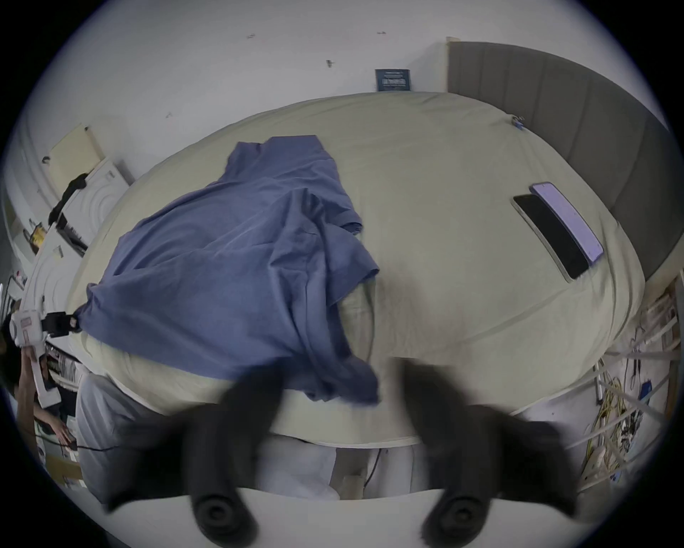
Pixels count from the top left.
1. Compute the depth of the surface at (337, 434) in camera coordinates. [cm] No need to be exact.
Approximately 12cm
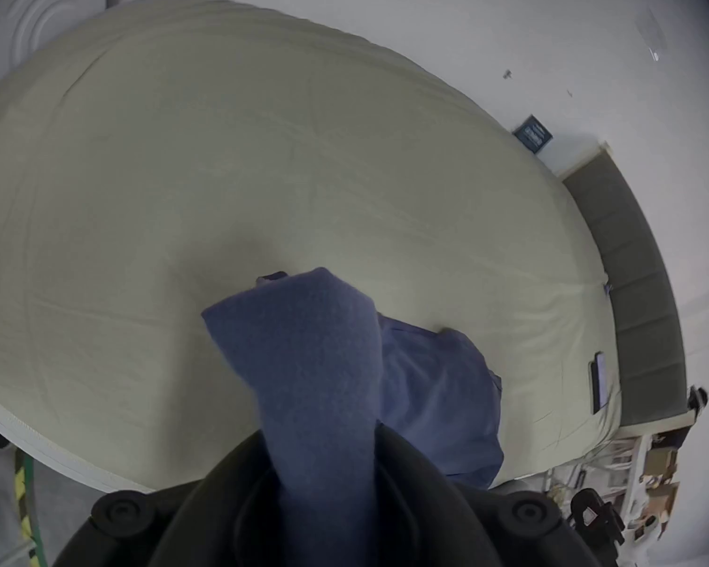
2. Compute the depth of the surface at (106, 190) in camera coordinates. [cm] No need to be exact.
Approximately 19cm
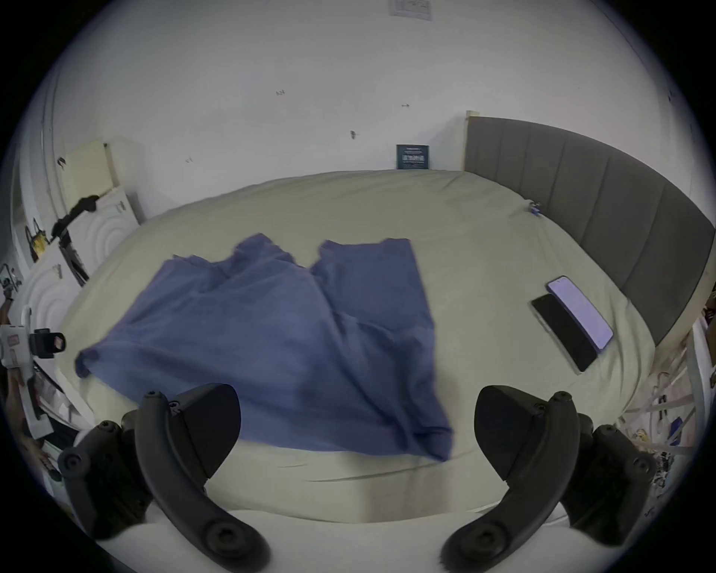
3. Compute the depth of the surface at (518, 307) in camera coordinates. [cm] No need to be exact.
Approximately 26cm
